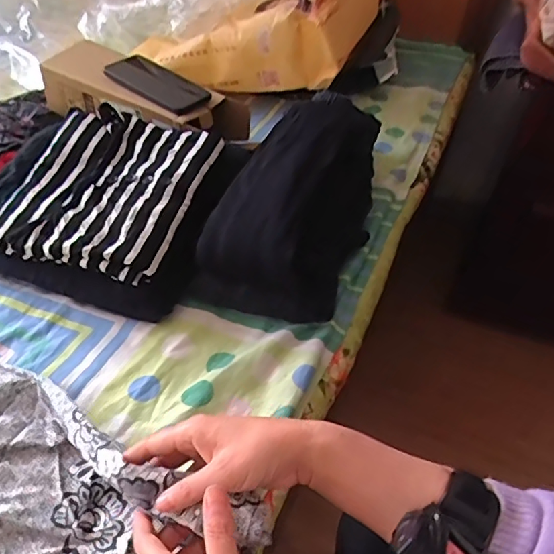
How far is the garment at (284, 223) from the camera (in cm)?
65.7
